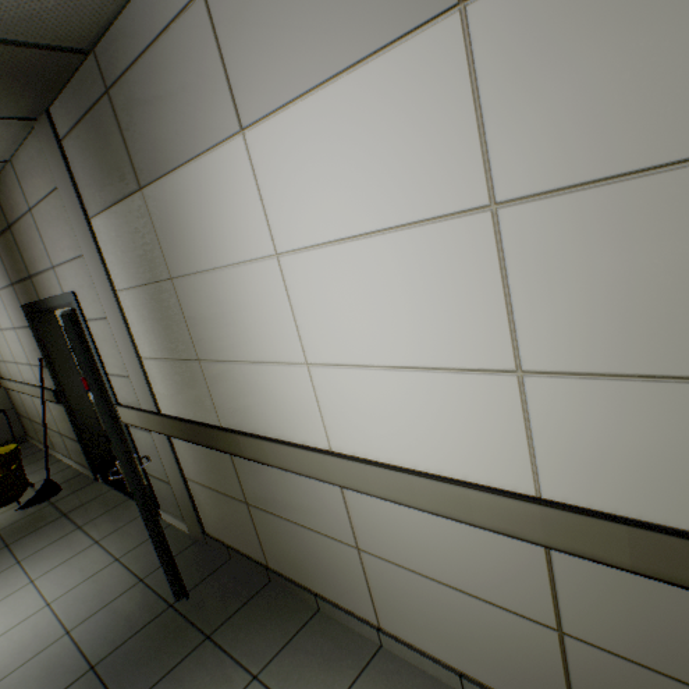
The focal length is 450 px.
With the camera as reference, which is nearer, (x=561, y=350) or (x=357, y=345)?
(x=561, y=350)

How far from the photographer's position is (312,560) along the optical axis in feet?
8.65

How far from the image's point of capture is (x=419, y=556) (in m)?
1.95

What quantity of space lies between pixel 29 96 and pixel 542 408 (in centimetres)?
323

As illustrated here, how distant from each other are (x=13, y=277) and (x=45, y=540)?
9.01 feet

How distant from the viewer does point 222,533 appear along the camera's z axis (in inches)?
137

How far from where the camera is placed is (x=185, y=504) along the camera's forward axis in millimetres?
3722

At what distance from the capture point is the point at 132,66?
2173 mm

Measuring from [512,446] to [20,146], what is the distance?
4092 mm

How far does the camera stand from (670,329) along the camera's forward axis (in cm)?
102

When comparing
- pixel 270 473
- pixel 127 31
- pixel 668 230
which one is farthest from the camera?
pixel 270 473

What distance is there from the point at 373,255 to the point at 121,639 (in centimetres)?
302

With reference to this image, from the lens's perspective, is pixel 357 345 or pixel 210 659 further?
pixel 210 659

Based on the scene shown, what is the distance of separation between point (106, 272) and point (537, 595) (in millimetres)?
3171

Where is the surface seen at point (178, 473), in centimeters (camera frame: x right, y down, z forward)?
(-128, 101, 359)

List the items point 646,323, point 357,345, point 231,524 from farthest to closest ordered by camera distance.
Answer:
point 231,524
point 357,345
point 646,323

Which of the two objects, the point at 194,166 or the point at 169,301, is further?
the point at 169,301

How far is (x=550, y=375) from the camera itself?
1.26m

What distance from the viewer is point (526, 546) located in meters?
1.53

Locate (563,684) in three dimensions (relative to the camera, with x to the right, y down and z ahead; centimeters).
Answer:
(83, 128, 163)

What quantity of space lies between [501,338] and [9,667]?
373cm

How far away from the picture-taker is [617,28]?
903mm

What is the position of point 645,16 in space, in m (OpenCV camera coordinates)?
(0.62, -0.67, 0.87)
